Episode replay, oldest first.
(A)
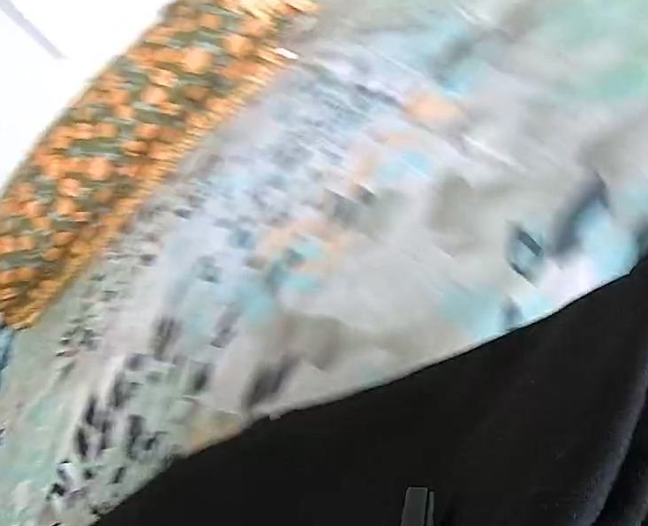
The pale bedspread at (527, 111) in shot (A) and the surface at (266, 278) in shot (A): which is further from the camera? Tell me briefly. I think the surface at (266, 278) in shot (A).
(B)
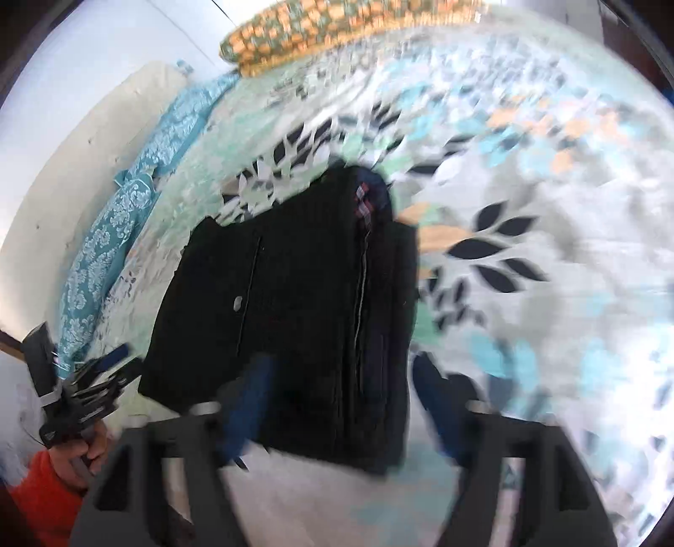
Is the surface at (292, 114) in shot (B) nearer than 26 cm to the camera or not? No.
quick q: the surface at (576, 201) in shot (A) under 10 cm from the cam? No.
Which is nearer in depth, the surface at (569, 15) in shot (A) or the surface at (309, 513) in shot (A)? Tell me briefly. The surface at (309, 513) in shot (A).
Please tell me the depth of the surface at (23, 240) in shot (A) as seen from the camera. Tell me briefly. It's 105.9 cm away.
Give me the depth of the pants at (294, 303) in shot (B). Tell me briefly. Its depth is about 15.0 cm.
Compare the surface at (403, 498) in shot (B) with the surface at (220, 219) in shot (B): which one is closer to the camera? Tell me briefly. The surface at (403, 498) in shot (B) is nearer the lens.
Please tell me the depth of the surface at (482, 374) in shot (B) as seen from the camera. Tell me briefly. It's about 13.9 cm away.
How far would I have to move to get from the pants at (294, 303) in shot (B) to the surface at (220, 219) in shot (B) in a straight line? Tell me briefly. approx 30.9 cm
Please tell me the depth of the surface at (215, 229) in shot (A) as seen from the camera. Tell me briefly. About 62.7 cm.
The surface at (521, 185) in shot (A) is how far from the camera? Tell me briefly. Around 30.6 cm.
